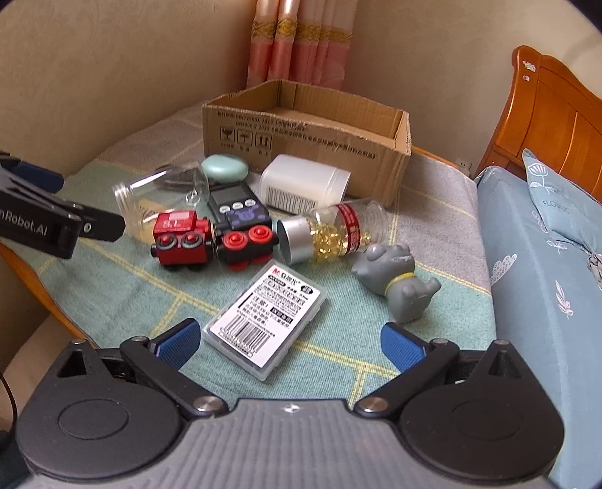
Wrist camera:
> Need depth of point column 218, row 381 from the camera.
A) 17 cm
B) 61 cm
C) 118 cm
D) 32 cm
A)
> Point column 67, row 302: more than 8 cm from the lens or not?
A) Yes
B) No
A)
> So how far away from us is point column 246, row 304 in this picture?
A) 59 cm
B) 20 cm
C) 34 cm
B)
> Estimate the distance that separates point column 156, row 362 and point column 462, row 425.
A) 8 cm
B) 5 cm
A)
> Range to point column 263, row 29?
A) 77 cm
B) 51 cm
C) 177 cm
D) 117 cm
B)
